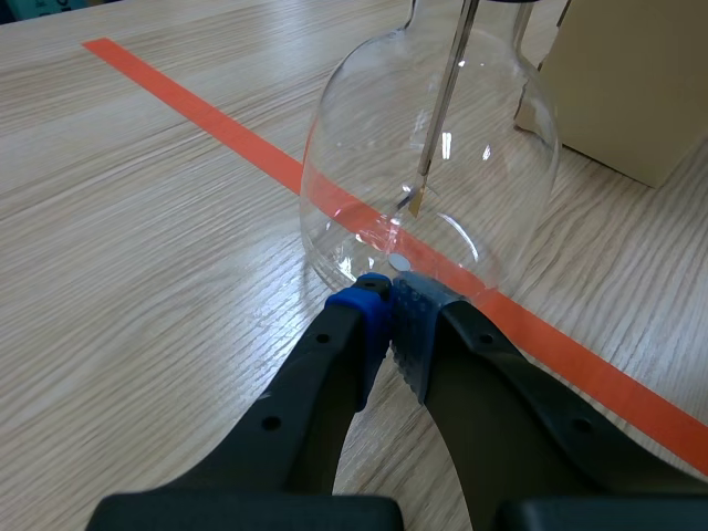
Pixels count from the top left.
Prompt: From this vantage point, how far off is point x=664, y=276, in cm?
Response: 21 centimeters

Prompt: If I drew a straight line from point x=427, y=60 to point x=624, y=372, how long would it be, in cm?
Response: 14 centimeters

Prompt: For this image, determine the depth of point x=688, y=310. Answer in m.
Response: 0.20 meters

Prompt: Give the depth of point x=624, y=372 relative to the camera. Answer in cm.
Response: 18 centimeters

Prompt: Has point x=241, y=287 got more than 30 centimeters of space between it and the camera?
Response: no

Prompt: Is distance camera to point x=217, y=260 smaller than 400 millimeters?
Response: yes

